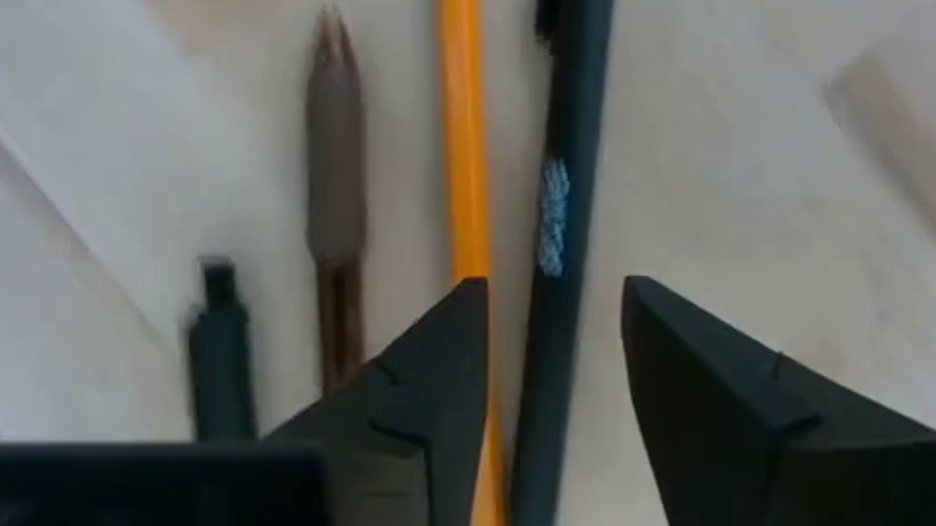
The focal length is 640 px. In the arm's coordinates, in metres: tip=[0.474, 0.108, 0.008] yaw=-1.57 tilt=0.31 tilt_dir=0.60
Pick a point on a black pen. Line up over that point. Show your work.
Black pen: at (558, 146)
Spot straight below the gripper: (577, 299)
Gap right in the image ≈ -0.004 m
Gap up in the image ≈ 0.028 m
Image right, in the arm's axes = (cos(yaw), sin(yaw)) = (cos(-1.57), sin(-1.57)) = (0.001, -1.000)
Image up, in the arm's axes = (-sin(yaw), cos(yaw)) = (1.000, 0.001)
Move = gap right × image right + gap up × image up = -0.004 × (0.001, -1.000) + 0.028 × (1.000, 0.001) = (0.028, 0.004) m
New position = tip + move = (0.474, 0.108) + (0.028, 0.004) = (0.502, 0.112) m
Length of the move = √(0.028² + 0.004²) = 0.028 m
Lined up before the move (within 0.02 m)? 0.028 ≥ 0.02, so no
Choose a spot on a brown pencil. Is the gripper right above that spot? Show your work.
Brown pencil: at (334, 164)
Spot straight below the gripper: (577, 299)
Gap right in the image ≈ -0.047 m
Gap up in the image ≈ 0.024 m
Image right, in the arm's axes = (cos(yaw), sin(yaw)) = (cos(-1.57), sin(-1.57)) = (0.001, -1.000)
Image up, in the arm's axes = (-sin(yaw), cos(yaw)) = (1.000, 0.001)
Move = gap right × image right + gap up × image up = -0.047 × (0.001, -1.000) + 0.024 × (1.000, 0.001) = (0.024, 0.047) m
New position = tip + move = (0.474, 0.108) + (0.024, 0.047) = (0.498, 0.155) m
Length of the move = √(0.024² + 0.047²) = 0.053 m
Lined up (within 0.02 m)? 0.053 ≥ 0.02, so no
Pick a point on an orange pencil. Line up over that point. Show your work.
Orange pencil: at (454, 85)
Spot straight below the gripper: (577, 299)
Gap right in the image ≈ -0.024 m
Gap up in the image ≈ 0.039 m
Image right, in the arm's axes = (cos(yaw), sin(yaw)) = (cos(-1.57), sin(-1.57)) = (0.001, -1.000)
Image up, in the arm's axes = (-sin(yaw), cos(yaw)) = (1.000, 0.001)
Move = gap right × image right + gap up × image up = -0.024 × (0.001, -1.000) + 0.039 × (1.000, 0.001) = (0.039, 0.024) m
New position = tip + move = (0.474, 0.108) + (0.039, 0.024) = (0.513, 0.132) m
Length of the move = √(0.039² + 0.024²) = 0.046 m
Lined up before the move (within 0.02 m)? 0.046 ≥ 0.02, so no
